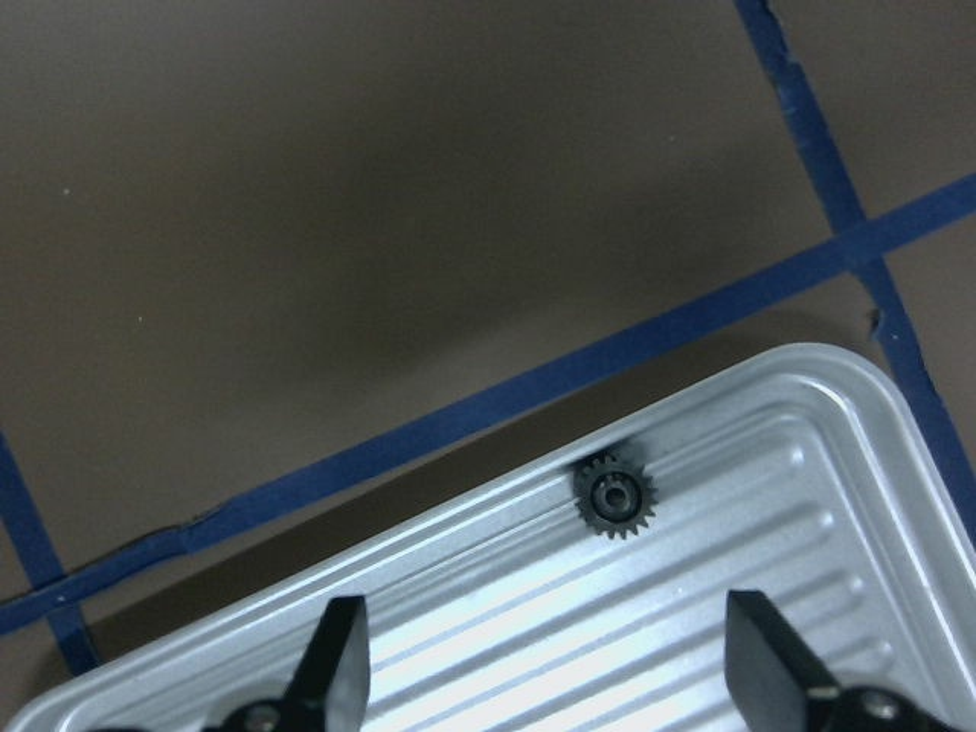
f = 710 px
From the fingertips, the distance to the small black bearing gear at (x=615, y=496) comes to 4.0 centimetres.
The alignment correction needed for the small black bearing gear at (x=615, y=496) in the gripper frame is 2.1 centimetres to the right and 2.1 centimetres up.
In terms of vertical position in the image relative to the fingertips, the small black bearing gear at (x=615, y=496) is further up.
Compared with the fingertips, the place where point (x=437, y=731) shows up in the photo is lower.
